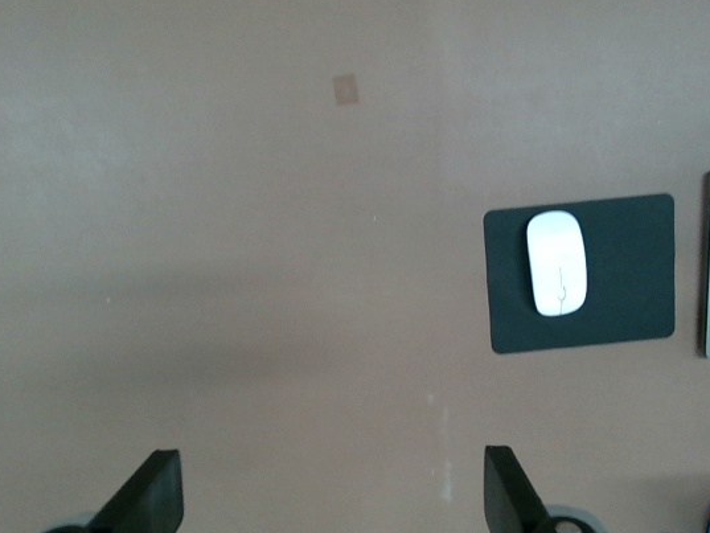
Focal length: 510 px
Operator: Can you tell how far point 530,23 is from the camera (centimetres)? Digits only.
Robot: 51.0
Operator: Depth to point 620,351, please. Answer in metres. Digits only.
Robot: 0.571
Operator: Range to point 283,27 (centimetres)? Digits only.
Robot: 51.7
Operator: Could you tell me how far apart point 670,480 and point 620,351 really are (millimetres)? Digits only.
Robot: 179
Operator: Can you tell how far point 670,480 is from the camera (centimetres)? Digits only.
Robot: 59.9
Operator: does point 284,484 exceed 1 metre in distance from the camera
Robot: no
